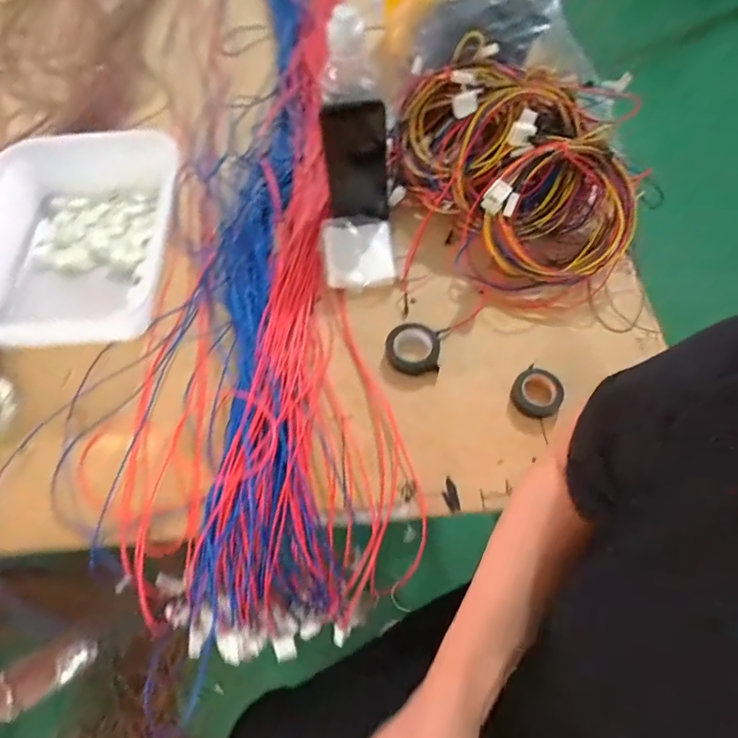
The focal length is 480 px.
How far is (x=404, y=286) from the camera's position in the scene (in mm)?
606

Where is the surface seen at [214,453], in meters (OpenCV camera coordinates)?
(-0.165, 0.091, 0.506)

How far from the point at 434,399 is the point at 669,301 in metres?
0.482

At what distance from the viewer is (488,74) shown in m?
0.587

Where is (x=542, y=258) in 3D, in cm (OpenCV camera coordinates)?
(21.8, -13.8, 59.8)

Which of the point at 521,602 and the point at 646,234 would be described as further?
the point at 646,234

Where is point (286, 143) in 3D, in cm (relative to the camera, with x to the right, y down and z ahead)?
(-12.1, -33.3, 70.1)

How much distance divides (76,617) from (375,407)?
79.2 cm

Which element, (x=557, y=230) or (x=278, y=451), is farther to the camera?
(x=557, y=230)

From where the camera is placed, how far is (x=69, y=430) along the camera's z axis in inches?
20.74

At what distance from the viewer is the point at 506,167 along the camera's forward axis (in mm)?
565

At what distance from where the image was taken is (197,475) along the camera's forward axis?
1.618ft

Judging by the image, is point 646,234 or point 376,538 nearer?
point 376,538

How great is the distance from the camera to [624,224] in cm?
53.8

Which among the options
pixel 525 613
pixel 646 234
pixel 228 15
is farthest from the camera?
pixel 228 15

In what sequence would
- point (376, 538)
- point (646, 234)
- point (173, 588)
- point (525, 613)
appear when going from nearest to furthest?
point (525, 613)
point (376, 538)
point (173, 588)
point (646, 234)

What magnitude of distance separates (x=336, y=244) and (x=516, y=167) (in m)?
0.235

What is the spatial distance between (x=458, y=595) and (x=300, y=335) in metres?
0.375

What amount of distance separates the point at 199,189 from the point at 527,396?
51.8 centimetres

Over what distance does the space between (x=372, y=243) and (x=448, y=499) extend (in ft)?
1.069

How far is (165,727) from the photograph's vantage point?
0.914 metres

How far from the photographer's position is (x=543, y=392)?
0.506 meters

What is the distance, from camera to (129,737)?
2.967ft
